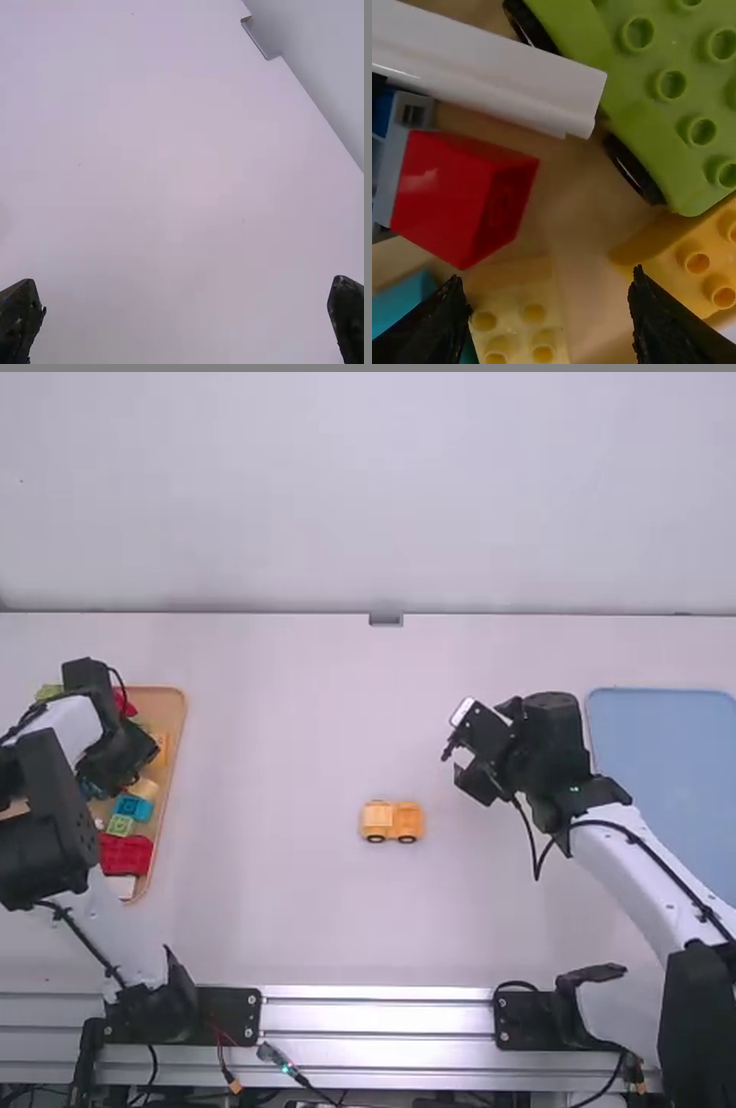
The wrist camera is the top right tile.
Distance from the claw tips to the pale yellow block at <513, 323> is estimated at 0.6 in.
